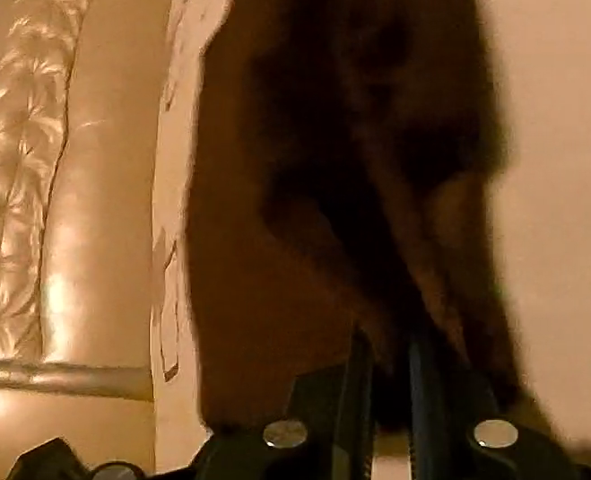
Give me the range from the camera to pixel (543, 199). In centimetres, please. 10.0 centimetres
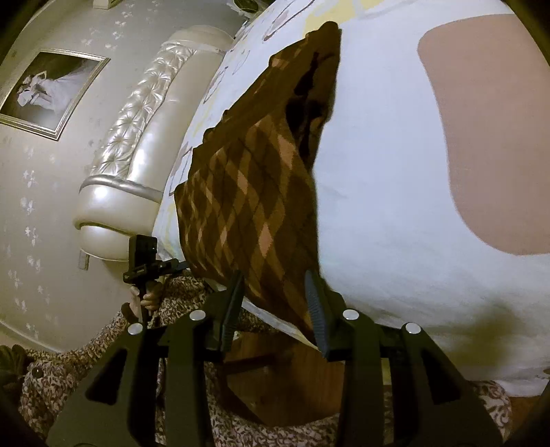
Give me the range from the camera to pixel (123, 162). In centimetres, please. 96.4 centimetres
